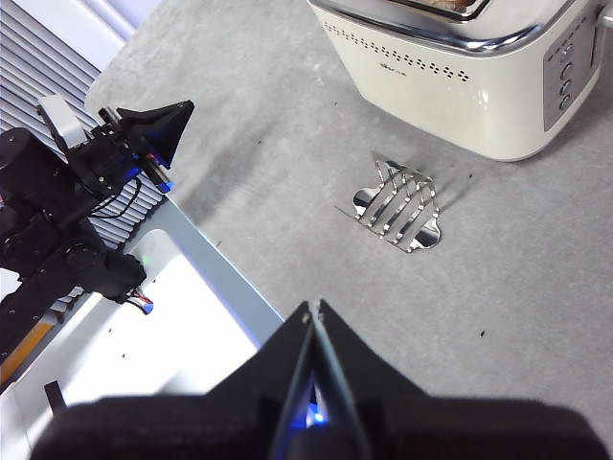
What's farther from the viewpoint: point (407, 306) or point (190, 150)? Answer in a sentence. Point (190, 150) is the farther one.
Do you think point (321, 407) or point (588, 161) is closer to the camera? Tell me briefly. Looks like point (321, 407).
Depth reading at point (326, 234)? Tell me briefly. Roughly 0.510 m from the viewpoint.
